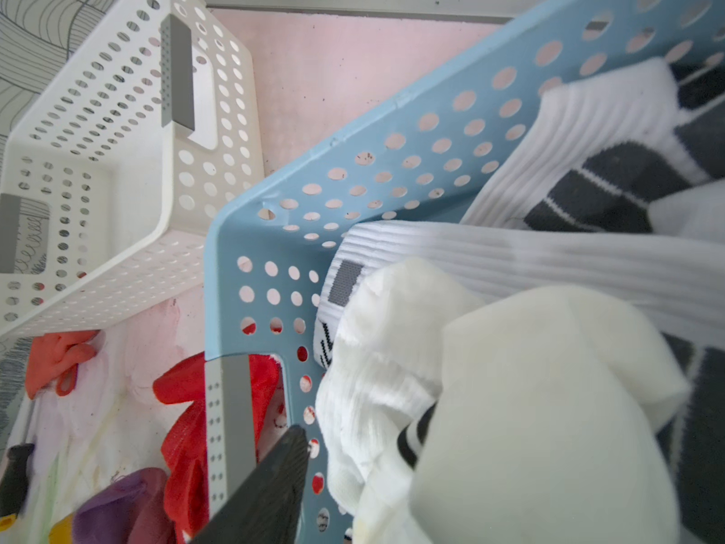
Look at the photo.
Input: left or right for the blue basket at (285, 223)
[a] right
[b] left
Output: b
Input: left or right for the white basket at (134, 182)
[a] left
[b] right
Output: a
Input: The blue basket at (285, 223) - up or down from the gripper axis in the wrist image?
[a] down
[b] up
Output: b
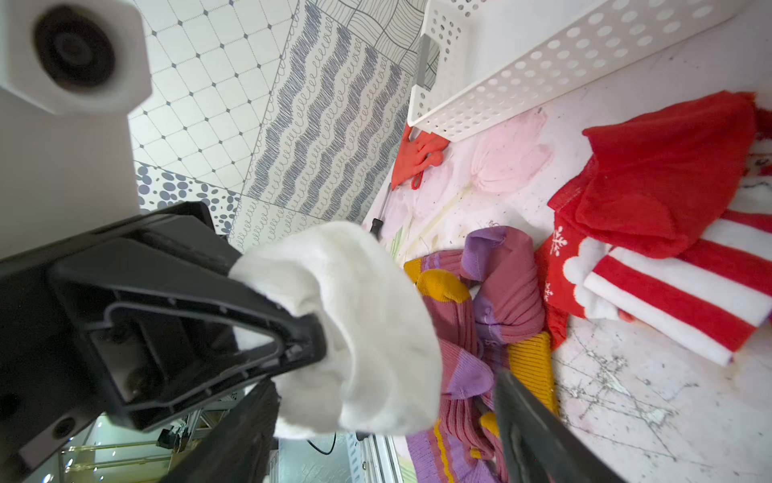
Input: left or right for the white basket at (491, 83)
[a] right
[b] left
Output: a
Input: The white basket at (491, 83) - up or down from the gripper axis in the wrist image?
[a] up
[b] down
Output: a
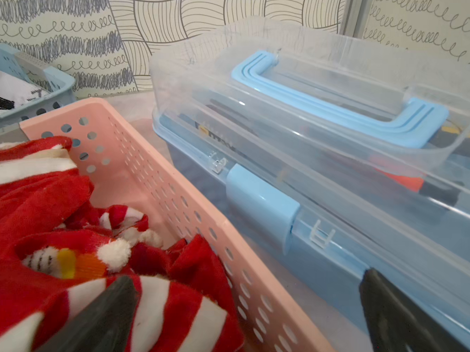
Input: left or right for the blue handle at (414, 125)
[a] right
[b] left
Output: a
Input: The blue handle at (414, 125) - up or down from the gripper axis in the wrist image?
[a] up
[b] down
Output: a
